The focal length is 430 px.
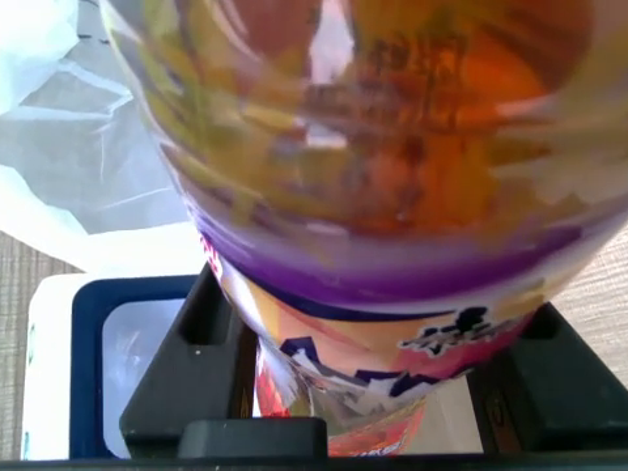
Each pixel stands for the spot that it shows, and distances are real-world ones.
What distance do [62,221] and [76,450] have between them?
0.099 m

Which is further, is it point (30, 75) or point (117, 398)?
point (30, 75)

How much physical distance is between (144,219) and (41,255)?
0.057 m

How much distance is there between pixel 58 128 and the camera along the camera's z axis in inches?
9.69

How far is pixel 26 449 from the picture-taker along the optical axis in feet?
0.585

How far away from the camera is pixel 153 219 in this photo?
260 millimetres

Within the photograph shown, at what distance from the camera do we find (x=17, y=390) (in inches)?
7.95

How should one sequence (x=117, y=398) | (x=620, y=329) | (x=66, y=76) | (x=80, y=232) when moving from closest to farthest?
(x=117, y=398)
(x=80, y=232)
(x=66, y=76)
(x=620, y=329)

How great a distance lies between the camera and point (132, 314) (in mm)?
185

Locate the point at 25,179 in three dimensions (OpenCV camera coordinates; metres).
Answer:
(-0.152, -0.029, 0.223)

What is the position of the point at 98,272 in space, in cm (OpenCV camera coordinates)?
(-9.3, 1.6, 18.4)

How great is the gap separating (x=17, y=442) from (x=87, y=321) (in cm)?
7.7

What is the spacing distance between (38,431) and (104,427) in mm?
27

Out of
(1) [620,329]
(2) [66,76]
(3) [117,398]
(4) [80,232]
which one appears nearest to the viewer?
(3) [117,398]

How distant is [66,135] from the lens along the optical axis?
0.247 m

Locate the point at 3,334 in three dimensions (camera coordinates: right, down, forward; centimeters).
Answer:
(-15.2, 4.8, 20.7)

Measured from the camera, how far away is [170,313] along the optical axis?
192mm

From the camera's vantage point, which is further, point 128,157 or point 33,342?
point 128,157

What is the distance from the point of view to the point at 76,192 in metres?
0.238

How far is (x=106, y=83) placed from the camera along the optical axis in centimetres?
27.6

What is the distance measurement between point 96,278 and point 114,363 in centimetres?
3.7

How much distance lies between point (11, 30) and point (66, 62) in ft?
0.104

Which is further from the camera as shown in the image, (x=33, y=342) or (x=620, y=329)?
(x=620, y=329)
